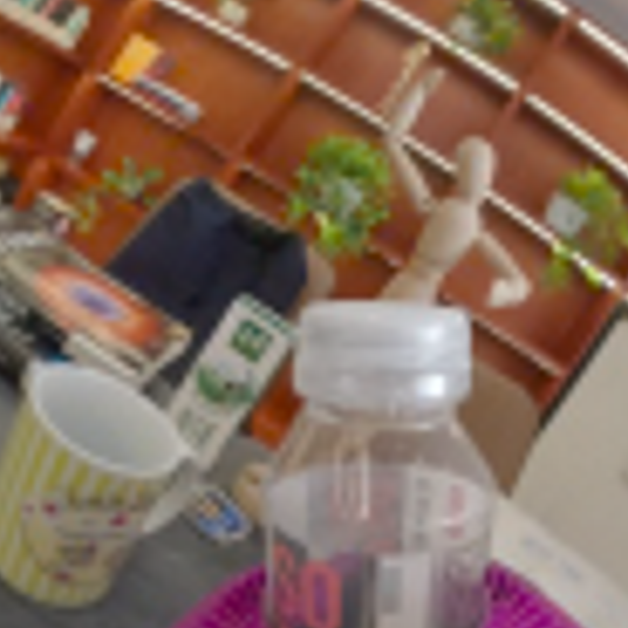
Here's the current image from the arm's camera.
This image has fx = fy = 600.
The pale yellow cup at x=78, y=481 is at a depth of twenty-two centimetres.
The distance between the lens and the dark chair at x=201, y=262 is one hundred five centimetres.
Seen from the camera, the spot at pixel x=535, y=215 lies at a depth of two hundred thirty-eight centimetres.
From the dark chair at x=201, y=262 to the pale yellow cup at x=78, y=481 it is eighty-four centimetres.
